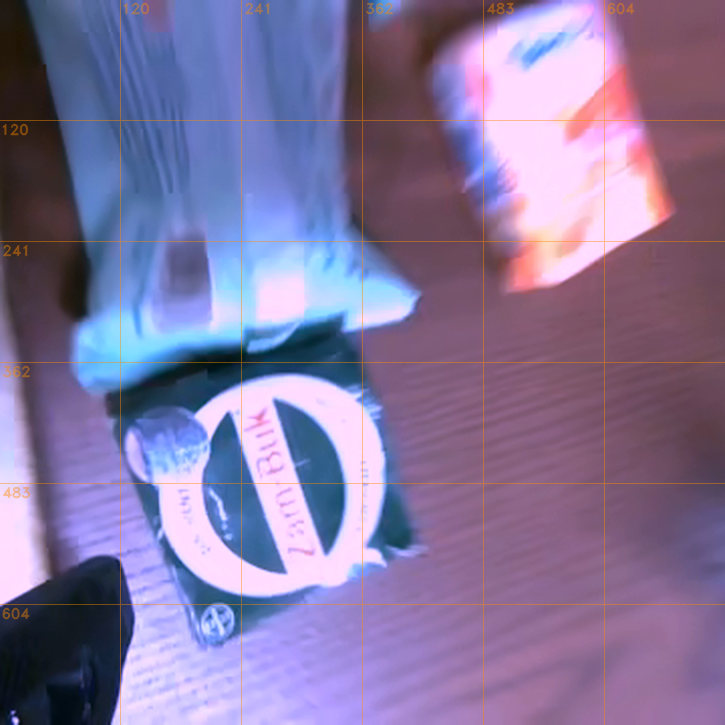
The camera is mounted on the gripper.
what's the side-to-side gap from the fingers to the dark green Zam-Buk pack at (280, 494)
39 mm left
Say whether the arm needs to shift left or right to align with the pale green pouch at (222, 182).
left
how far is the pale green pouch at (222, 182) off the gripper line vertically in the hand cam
46 mm up
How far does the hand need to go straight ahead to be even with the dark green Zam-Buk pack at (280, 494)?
61 mm
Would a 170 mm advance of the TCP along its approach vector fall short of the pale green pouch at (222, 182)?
no
